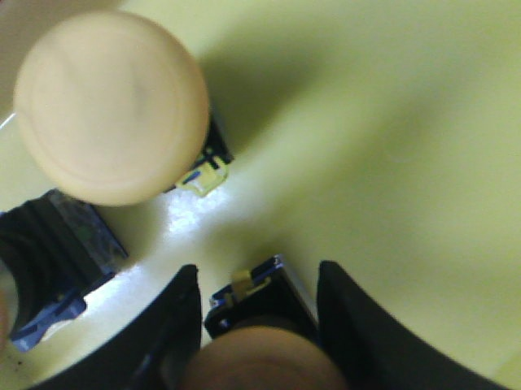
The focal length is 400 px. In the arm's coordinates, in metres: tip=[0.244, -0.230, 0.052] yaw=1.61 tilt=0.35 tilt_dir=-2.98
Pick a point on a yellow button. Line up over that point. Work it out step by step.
Yellow button: pixel (111, 95)
Going straight down, the gripper lands at: (268, 295)
Offset right in the image ≈ -0.029 m
Offset up in the image ≈ 0.051 m
Image right, in the arm's axes = (cos(yaw), sin(yaw)) = (cos(1.61), sin(1.61)) = (-0.039, 0.999)
Image up, in the arm's axes = (-sin(yaw), cos(yaw)) = (-0.999, -0.039)
Move = offset right × image right + offset up × image up = -0.029 × (-0.039, 0.999) + 0.051 × (-0.999, -0.039) = (-0.050, -0.031) m
Goal = tip + move = (0.244, -0.230) + (-0.050, -0.031) = (0.194, -0.261) m
Distance to move = √((-0.050)² + (-0.031)²) = 0.059 m
Lined up before the move (within 0.02 m)? 0.059 ≥ 0.02, so no
